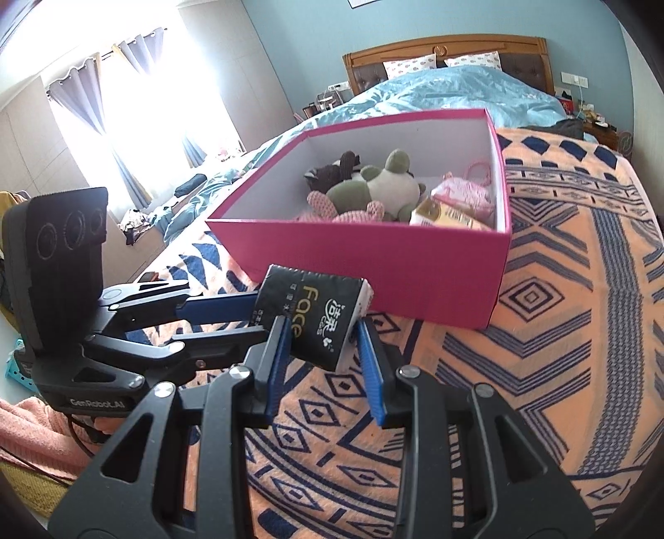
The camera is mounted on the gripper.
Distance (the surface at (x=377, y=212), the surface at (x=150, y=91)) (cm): 268
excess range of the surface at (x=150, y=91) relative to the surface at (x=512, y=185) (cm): 134
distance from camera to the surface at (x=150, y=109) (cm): 169
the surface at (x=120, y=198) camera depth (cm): 177
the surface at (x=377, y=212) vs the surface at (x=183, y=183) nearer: surface at (x=377, y=212)
